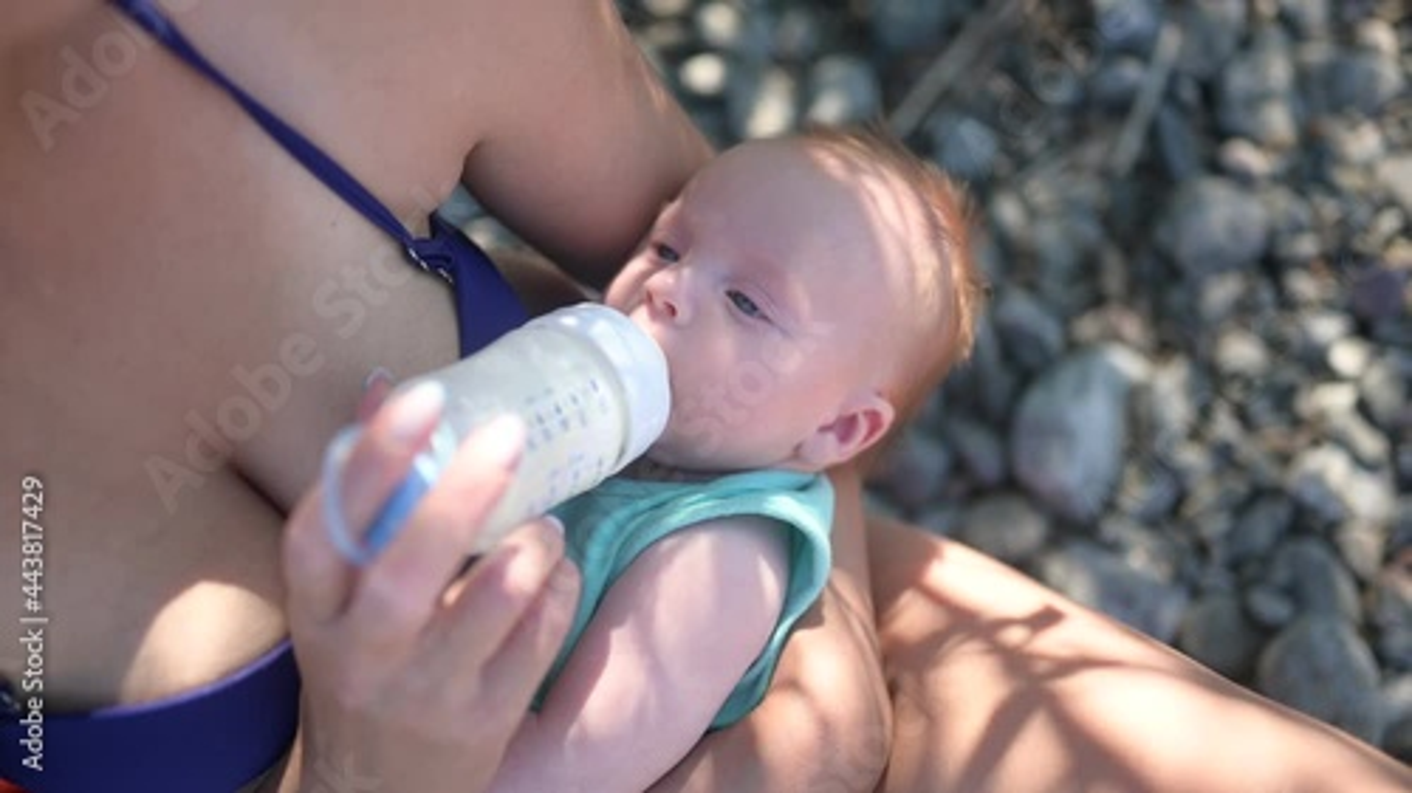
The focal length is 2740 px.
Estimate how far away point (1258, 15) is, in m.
1.643
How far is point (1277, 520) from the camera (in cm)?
147.5
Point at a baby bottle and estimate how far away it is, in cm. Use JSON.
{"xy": [557, 407], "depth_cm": 92.7}
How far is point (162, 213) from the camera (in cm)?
100.1
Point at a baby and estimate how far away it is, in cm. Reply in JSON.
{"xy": [744, 436], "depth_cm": 110.6}
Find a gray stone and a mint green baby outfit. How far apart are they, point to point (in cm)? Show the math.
Gray stone: at (1074, 430), depth ≈ 147.4 cm
Mint green baby outfit: at (684, 506), depth ≈ 108.2 cm
Difference across the image ≈ 20.8 cm
Depth difference = 147.4 - 108.2 = 39.2 cm
Distance = √(difference across the image² + depth difference²) = √(20.8² + 39.2²) = 44.4 cm
